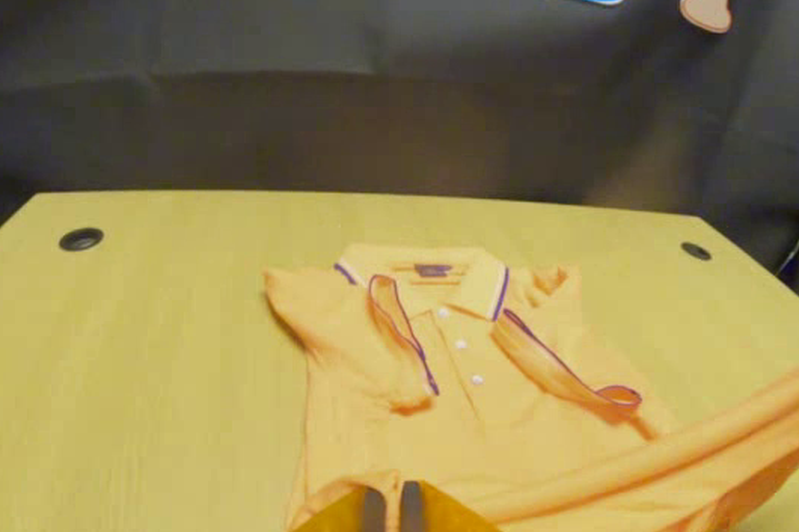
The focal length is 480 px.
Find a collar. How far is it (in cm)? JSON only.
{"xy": [480, 291], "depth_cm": 48.3}
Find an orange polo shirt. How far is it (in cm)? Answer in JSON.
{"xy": [472, 397], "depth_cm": 36.7}
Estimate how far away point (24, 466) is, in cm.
24.2
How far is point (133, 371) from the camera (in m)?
0.347
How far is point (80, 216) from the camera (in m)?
0.564
